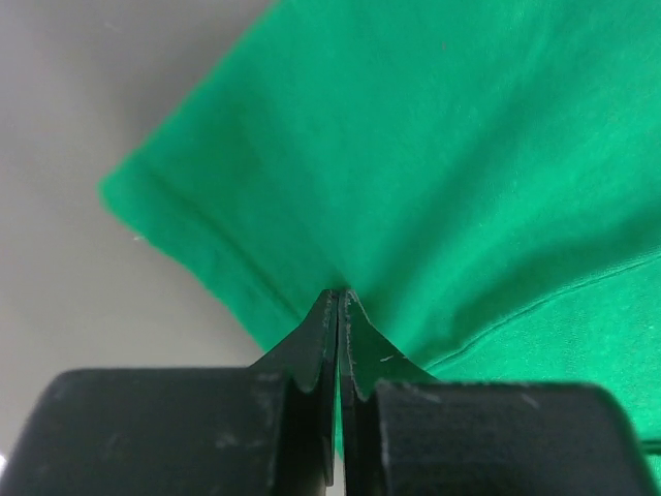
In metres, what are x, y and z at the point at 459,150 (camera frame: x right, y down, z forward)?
(0.038, -0.030, 0.124)

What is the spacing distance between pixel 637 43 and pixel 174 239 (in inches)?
6.17

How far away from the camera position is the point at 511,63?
11.1cm

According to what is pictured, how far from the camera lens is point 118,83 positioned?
0.446 ft

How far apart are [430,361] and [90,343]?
6.30 inches

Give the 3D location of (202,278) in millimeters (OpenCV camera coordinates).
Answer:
(-53, 12, 161)

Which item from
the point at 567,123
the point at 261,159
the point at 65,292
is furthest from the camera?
the point at 65,292

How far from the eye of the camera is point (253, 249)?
15.3 cm

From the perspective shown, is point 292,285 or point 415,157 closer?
point 415,157

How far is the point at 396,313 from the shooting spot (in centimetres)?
15.4

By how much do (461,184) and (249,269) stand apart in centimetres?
8.4

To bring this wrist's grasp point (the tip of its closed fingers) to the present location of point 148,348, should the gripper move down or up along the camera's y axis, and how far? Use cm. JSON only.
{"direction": "down", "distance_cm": 2.8}

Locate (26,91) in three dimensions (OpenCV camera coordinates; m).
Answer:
(-0.111, -0.056, 0.143)

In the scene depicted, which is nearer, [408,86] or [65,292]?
[408,86]

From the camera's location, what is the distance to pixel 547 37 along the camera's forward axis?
0.349ft

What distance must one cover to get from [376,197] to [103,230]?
11.2 cm

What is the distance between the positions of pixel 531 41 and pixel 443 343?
4.08 inches

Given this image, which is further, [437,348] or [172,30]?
[437,348]

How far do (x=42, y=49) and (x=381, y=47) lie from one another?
11.5cm

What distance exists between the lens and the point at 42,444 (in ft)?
0.102

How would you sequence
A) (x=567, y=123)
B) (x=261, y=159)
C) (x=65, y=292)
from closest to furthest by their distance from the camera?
(x=567, y=123) < (x=261, y=159) < (x=65, y=292)

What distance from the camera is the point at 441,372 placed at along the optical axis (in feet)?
0.524

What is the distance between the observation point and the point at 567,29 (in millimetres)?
105

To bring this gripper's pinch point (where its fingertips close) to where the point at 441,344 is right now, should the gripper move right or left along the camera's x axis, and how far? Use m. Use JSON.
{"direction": "right", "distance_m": 0.040}

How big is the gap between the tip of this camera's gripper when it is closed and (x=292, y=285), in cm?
2.0

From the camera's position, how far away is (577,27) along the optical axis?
0.104 meters

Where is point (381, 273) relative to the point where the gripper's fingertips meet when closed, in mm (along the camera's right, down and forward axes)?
(16, -10, -1)
